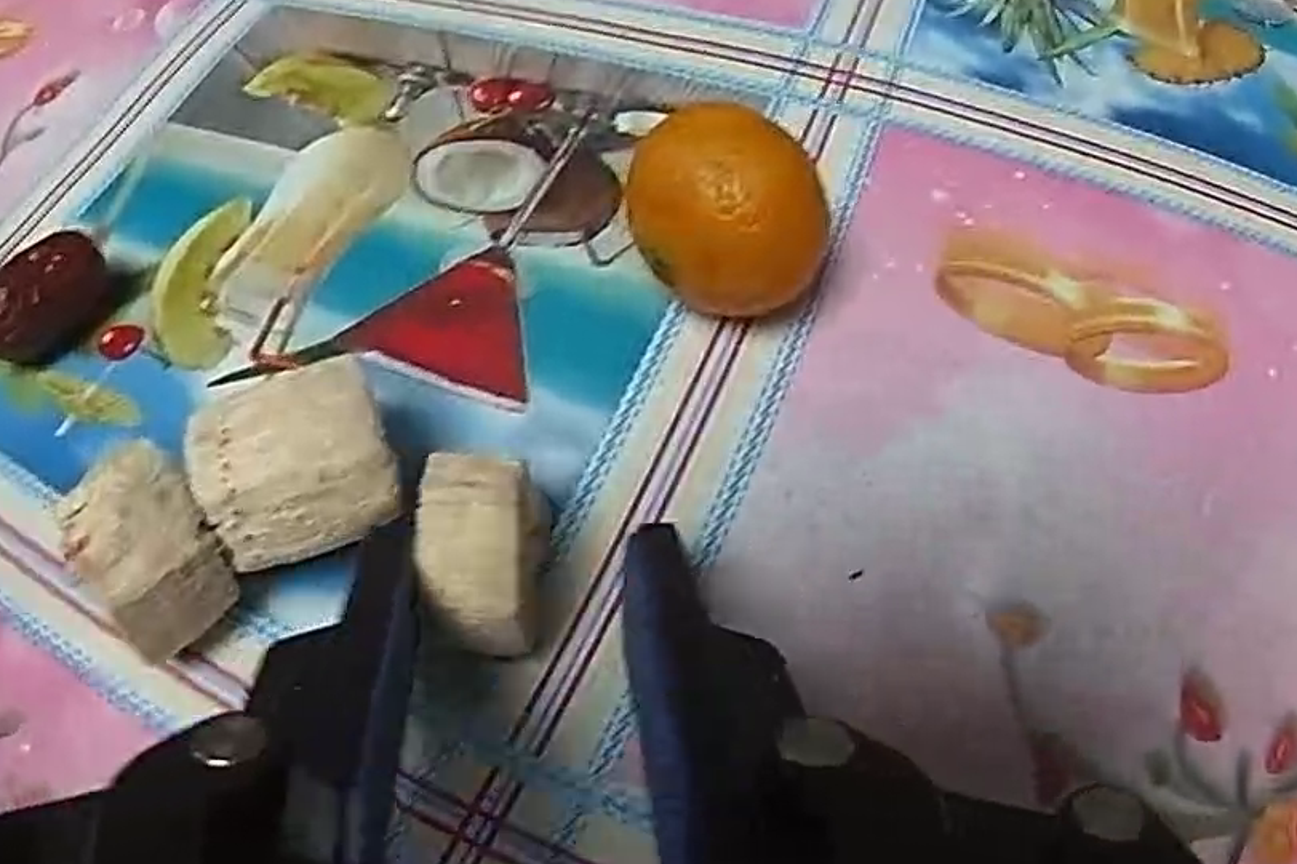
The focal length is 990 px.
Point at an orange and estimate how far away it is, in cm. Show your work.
Position in the image: (725, 199)
Endpoints: (667, 118), (790, 303)
Apparent span = √((790 - 667)² + (303 - 118)²) = 222 px
True span ≈ 3.2 cm
Distance from the camera = focal length × true span / apparent span = 990 × 3.2 / 222 = 14.3 cm
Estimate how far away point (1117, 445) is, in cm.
12.8
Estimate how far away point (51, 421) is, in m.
0.16
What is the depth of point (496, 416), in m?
0.15
